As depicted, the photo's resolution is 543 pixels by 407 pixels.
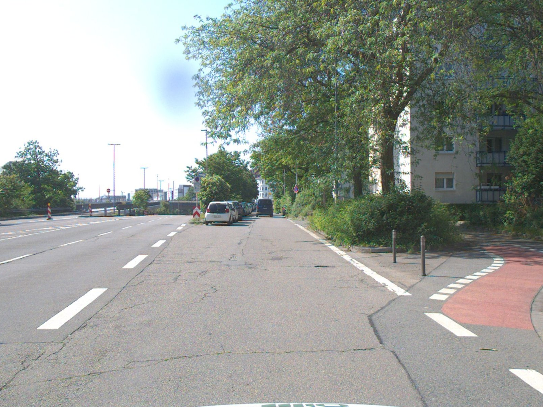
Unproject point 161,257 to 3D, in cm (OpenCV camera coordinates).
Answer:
(-293, 137, 1456)

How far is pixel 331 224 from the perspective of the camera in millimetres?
19727

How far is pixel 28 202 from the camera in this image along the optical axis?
234ft

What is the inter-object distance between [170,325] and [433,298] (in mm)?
4298

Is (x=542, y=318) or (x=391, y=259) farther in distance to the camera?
(x=391, y=259)

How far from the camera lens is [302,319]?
709 centimetres

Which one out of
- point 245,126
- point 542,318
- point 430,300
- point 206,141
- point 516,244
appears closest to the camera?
point 542,318

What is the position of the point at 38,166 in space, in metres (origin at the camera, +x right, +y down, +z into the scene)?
(-33.88, -5.16, 79.79)

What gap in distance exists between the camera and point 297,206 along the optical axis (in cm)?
5211

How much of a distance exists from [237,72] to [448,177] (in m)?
28.3

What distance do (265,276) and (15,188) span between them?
60.5 metres

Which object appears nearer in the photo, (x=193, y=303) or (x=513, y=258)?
(x=193, y=303)

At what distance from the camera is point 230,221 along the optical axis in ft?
117

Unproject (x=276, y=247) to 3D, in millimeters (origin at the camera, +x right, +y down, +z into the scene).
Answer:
(158, 1372, 18091)

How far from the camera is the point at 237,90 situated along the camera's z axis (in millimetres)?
18095

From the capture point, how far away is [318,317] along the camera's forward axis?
7134 mm

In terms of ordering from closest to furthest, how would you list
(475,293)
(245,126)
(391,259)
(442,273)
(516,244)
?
1. (475,293)
2. (442,273)
3. (391,259)
4. (516,244)
5. (245,126)

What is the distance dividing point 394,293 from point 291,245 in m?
9.83

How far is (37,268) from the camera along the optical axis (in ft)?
39.3

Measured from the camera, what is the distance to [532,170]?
35.4 m

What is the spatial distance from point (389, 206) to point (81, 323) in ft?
42.8

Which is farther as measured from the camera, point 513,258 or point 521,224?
point 521,224

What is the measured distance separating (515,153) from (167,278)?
109 feet
